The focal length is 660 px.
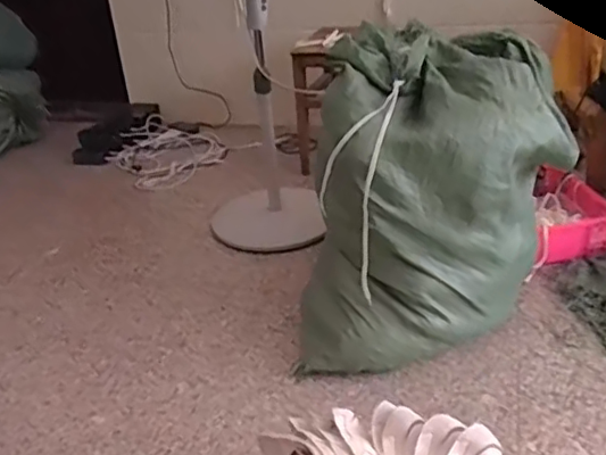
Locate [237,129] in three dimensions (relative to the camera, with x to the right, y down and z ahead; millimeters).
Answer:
(-235, -350, 2352)

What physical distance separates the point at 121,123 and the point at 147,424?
1388mm

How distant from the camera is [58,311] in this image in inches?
60.90

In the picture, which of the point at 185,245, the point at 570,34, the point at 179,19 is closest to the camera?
the point at 185,245

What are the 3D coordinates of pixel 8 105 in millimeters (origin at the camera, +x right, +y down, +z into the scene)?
(-984, -408, 2208)

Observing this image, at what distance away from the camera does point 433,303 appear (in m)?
1.245

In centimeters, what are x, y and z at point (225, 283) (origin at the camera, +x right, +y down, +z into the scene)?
(-19.0, 13.9, 163.0)

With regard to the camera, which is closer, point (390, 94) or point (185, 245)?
point (390, 94)

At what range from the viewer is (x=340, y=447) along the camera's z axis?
853 millimetres

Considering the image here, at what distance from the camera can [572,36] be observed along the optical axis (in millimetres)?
2163

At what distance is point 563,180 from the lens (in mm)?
1809

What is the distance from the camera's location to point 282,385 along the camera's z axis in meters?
1.309

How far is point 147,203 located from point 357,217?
1.000 meters

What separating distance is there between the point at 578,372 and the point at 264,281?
73.9cm

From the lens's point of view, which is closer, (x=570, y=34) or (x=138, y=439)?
(x=138, y=439)

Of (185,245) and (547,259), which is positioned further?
(185,245)

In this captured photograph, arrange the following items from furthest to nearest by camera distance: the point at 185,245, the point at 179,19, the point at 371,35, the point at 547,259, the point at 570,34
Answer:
the point at 179,19, the point at 570,34, the point at 185,245, the point at 547,259, the point at 371,35

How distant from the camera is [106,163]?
2.200 metres

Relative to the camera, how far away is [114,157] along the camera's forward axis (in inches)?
87.47

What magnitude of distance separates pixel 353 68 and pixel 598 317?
758 mm

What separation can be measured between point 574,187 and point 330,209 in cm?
84.3

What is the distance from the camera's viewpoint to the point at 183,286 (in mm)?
1624

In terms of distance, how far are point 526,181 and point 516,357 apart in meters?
0.365
